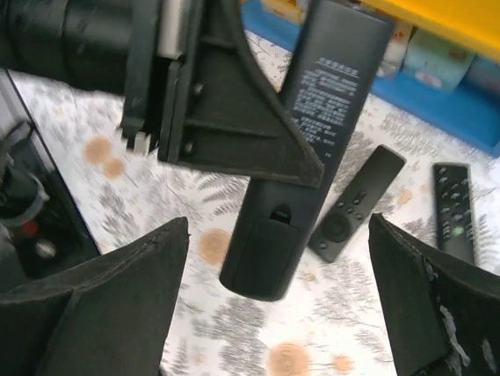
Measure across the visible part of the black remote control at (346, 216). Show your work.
True size ~ 14.8 cm
Endpoints: (318, 254), (394, 153)
Size in the image = sqrt((394 - 318)**2 + (254 - 153)**2) = 126 px
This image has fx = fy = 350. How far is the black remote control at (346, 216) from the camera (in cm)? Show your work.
Distance from the camera = focal length * true size / size in the image = 350 * 14.8 / 126 = 41.1 cm
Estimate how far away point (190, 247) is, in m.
0.399
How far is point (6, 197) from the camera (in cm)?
37.6
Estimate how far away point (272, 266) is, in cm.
20.7
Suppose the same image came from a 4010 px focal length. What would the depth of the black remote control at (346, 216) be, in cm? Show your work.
Distance from the camera = focal length * true size / size in the image = 4010 * 14.8 / 126 = 471.0 cm
